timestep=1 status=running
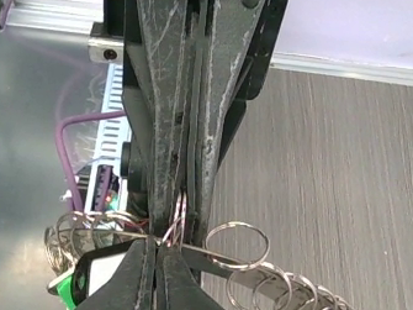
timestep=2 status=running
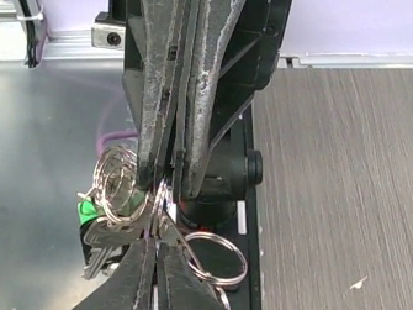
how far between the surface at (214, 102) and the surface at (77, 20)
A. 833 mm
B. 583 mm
B
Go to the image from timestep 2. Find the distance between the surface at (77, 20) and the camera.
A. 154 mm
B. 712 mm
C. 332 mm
B
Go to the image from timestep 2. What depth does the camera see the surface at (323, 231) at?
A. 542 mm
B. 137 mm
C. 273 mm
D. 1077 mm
A
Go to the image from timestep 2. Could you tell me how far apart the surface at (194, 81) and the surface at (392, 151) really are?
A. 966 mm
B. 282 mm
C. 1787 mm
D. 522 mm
D
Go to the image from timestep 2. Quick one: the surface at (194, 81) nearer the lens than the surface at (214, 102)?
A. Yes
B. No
A
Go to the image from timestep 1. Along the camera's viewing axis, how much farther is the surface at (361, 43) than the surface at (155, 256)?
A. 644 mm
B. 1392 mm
A
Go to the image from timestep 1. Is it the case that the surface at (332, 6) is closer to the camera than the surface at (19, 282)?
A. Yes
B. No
B
